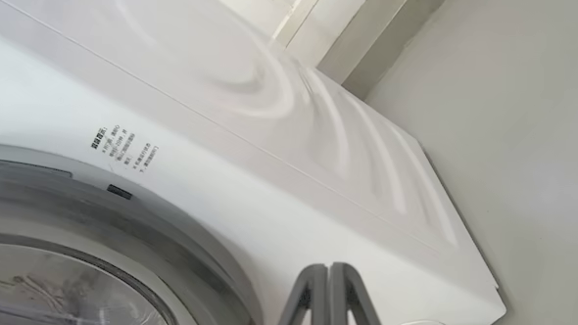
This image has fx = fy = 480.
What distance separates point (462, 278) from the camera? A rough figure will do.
54 cm

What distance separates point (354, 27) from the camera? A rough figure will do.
141 cm

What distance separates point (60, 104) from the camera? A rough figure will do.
40 cm

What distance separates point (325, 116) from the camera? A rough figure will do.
70 cm

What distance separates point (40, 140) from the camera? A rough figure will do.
42 cm

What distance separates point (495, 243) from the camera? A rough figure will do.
67 cm

